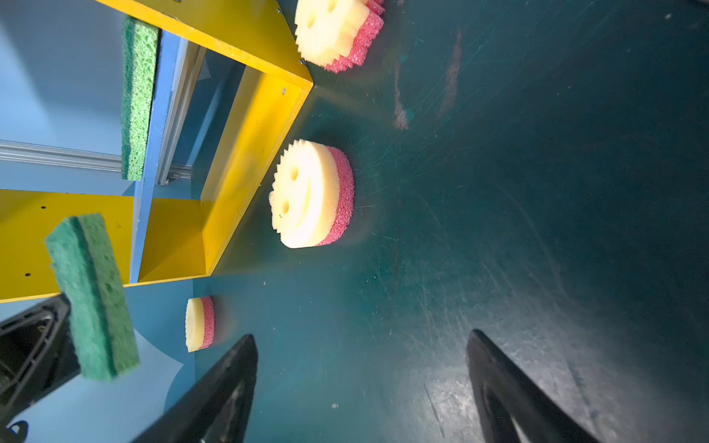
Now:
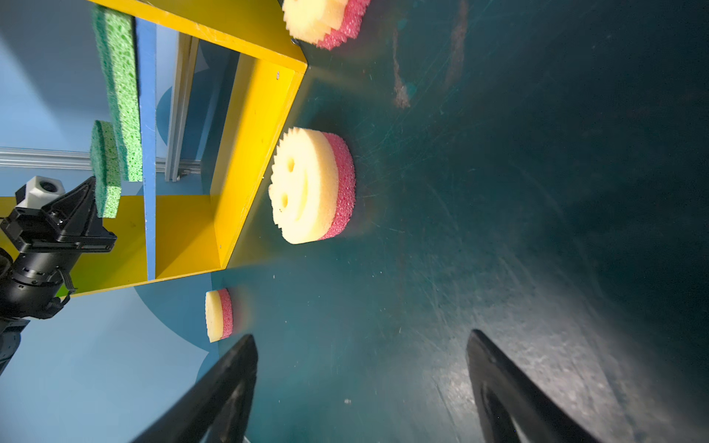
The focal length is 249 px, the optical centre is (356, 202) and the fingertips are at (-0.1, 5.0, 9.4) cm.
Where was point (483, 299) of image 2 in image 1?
[467, 301]
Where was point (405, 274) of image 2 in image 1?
[397, 279]
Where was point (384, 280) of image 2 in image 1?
[377, 285]
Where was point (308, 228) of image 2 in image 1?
[309, 233]
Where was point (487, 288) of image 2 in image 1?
[471, 290]
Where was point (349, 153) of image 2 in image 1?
[350, 166]
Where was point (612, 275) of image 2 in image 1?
[572, 277]
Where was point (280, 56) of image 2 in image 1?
[289, 74]
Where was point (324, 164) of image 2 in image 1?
[327, 175]
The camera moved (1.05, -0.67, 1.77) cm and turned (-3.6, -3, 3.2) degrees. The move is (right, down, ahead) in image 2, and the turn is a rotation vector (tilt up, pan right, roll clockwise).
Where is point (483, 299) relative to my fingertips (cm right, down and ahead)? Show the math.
Match in image 1: (467, 301)
Lens distortion: small, but non-square pixels can throw off triangulation
Depth ≈ 14.0 cm
Right of the camera ≈ 7.1 cm
Down from the camera ≈ 5.2 cm
From the fingertips = (right, down, depth) − fingertips = (7.1, 5.2, 14.0) − (-0.1, 5.0, 9.4) = (7.2, 0.2, 4.6) cm
If I closed now, would that point be between the fingertips? no
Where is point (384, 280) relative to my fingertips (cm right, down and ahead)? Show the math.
Match in image 1: (377, 285)
Lens distortion: small, but non-square pixels can throw off triangulation
Depth ≈ 19.8 cm
Right of the camera ≈ 2.2 cm
Down from the camera ≈ 5.9 cm
From the fingertips = (right, down, depth) − fingertips = (2.2, 5.9, 19.8) − (-0.1, 5.0, 9.4) = (2.3, 0.9, 10.4) cm
If I closed now, would that point be between the fingertips? no
